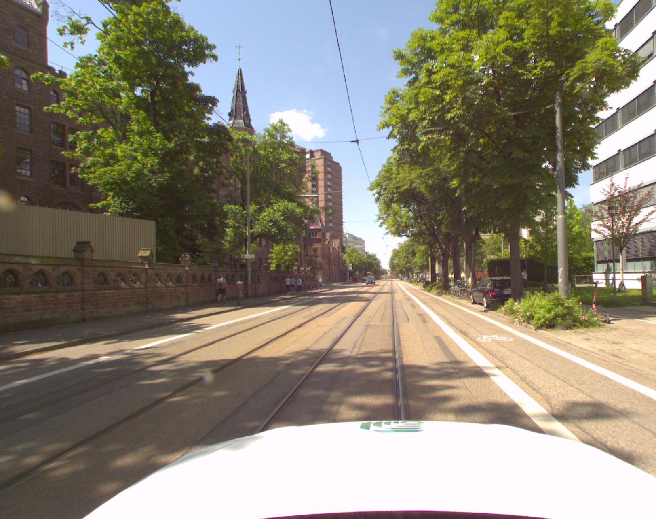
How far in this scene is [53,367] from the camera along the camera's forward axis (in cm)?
821

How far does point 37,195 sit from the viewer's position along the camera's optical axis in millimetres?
36483

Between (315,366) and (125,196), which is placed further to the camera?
(125,196)

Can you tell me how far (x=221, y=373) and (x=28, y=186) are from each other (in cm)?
3726

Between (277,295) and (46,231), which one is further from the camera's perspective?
(277,295)

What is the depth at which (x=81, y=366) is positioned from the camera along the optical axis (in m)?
8.12

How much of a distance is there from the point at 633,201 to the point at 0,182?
45255 mm

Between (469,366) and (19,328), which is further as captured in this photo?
(19,328)

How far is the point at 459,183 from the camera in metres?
16.3

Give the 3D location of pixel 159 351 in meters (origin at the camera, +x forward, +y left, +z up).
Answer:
(9.19, 3.59, -2.00)

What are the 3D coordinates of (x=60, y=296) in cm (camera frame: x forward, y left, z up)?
(1444, 866, -122)

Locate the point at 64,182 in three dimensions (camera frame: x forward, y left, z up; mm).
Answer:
(39797, 23320, 6796)

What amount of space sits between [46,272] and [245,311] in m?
8.66

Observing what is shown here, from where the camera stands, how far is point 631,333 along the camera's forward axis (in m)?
8.60

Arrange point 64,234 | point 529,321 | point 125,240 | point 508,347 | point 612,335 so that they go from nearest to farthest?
point 508,347 → point 612,335 → point 529,321 → point 64,234 → point 125,240

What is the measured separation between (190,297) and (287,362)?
16.6m

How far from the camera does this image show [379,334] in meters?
10.0

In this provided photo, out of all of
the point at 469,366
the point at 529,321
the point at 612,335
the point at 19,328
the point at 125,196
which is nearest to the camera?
the point at 469,366

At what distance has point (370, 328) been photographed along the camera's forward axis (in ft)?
37.0

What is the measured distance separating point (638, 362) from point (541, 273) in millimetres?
32223

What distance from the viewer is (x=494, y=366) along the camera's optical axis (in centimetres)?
615

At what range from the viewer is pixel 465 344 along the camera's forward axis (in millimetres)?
8285

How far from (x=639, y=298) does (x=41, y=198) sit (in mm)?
43179
